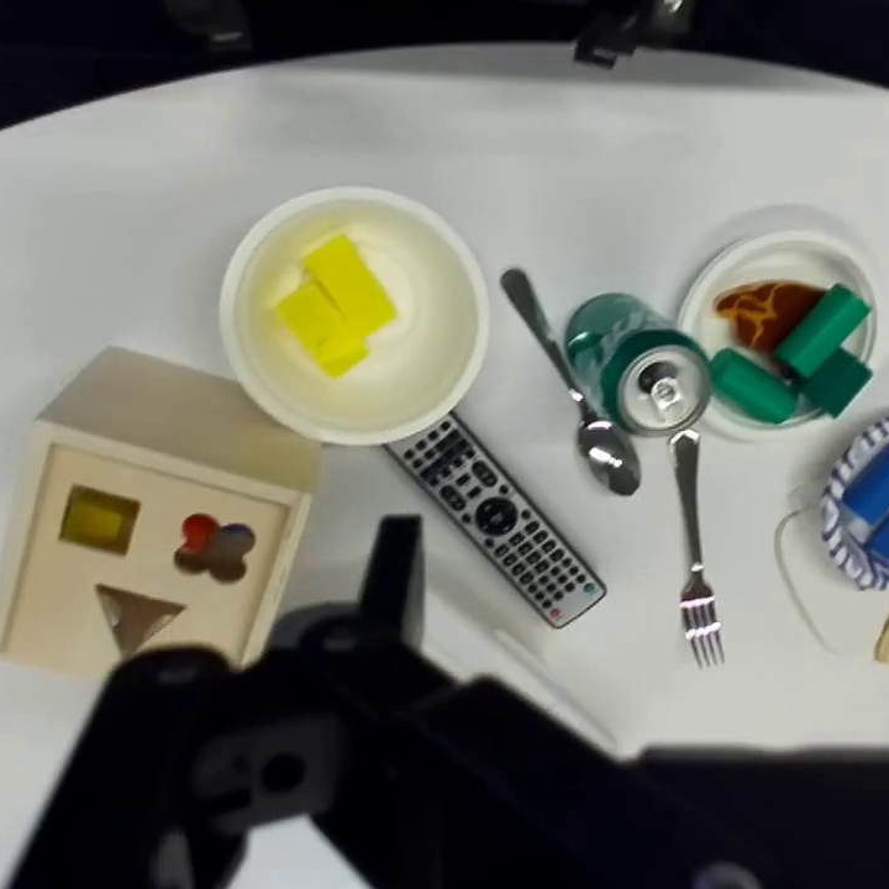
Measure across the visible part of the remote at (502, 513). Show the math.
Physical span ≈ 4.9 cm
Opposite edges: (473, 540), (525, 493)
Span in pixels = √((525 - 473)² + (540 - 493)²) = 70 px
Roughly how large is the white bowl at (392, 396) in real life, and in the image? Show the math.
Physical span ≈ 15.7 cm
Opposite edges: (220, 315), (487, 315)
Span in pixels = 487 - 220 = 267 px
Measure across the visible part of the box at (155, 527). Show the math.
Physical span ≈ 14.6 cm
Opposite edges: (16, 491), (290, 562)
Span in pixels = √((290 - 16)² + (562 - 491)²) = 283 px
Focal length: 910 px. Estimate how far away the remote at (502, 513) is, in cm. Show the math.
Depth = focal length × physical span / span in pixels = 910 × 4.9 / 70 = 63.7 cm
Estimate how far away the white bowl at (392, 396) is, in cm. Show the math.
Depth = focal length × physical span / span in pixels = 910 × 15.7 / 267 = 53.5 cm
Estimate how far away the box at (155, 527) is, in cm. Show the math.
Depth = focal length × physical span / span in pixels = 910 × 14.6 / 283 = 46.9 cm
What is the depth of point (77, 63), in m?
1.25
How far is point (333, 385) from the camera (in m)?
0.59
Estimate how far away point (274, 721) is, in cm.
11.1
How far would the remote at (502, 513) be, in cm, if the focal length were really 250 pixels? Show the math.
Depth = focal length × physical span / span in pixels = 250 × 4.9 / 70 = 17.5 cm
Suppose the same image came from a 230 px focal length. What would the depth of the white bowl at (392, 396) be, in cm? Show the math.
Depth = focal length × physical span / span in pixels = 230 × 15.7 / 267 = 13.5 cm
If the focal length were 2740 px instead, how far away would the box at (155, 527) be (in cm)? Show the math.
Depth = focal length × physical span / span in pixels = 2740 × 14.6 / 283 = 141.4 cm
